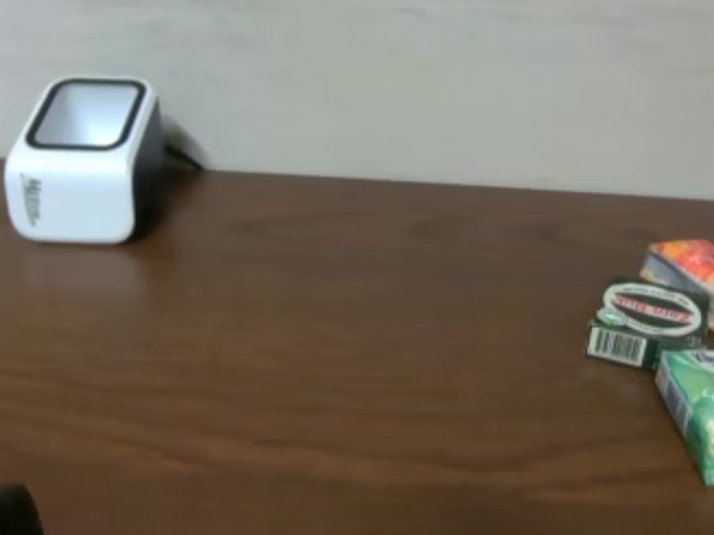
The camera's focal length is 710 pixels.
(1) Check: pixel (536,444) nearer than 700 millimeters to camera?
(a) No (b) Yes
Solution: (b) Yes
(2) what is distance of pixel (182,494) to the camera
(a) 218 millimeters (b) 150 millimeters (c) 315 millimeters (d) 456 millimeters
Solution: (c) 315 millimeters
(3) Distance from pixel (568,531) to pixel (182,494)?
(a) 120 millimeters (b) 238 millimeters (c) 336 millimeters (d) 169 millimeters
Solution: (d) 169 millimeters
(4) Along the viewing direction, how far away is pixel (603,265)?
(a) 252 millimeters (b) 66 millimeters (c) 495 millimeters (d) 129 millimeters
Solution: (c) 495 millimeters
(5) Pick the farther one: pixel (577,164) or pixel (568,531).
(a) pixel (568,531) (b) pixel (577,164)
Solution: (b) pixel (577,164)
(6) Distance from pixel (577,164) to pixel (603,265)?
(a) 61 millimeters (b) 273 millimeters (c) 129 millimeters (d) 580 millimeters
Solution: (c) 129 millimeters
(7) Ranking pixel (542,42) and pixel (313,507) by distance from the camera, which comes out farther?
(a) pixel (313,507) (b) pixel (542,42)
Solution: (b) pixel (542,42)
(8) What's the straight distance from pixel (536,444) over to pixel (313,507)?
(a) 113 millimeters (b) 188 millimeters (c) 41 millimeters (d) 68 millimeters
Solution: (a) 113 millimeters
